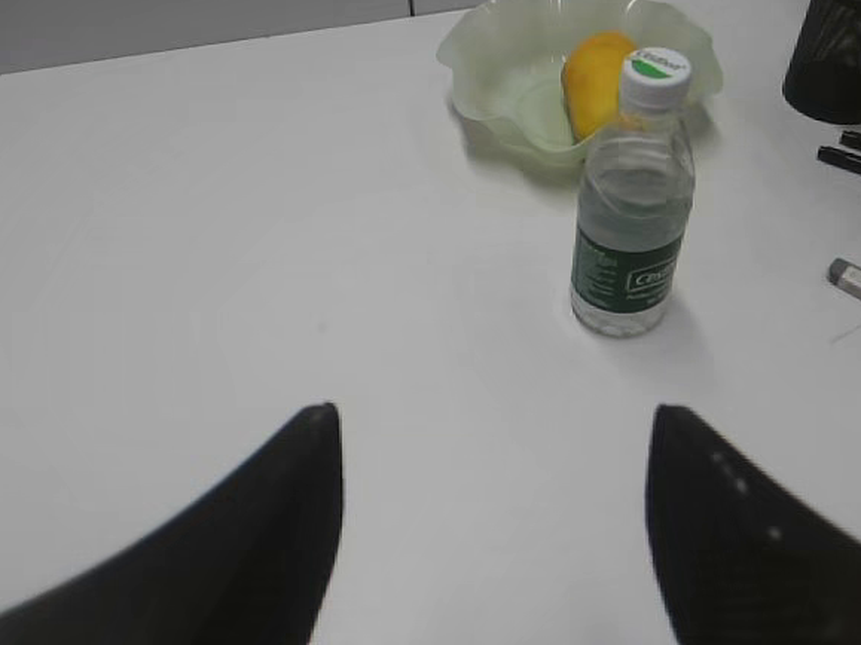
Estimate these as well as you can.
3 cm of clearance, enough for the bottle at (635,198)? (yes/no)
no

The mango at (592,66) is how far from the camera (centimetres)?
53.9 cm

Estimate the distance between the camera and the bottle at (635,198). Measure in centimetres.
35.7 cm

